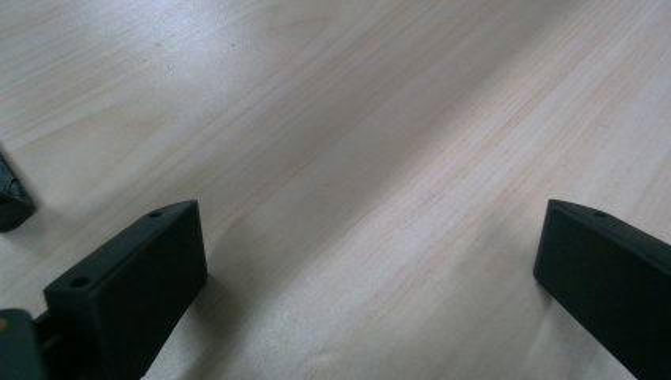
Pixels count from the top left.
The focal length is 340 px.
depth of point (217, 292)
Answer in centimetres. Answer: 9.5
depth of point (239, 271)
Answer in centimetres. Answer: 9.8
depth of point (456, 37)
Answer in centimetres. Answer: 14.3
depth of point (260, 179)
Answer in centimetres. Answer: 11.1
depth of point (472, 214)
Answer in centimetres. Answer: 10.6
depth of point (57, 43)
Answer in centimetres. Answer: 14.2
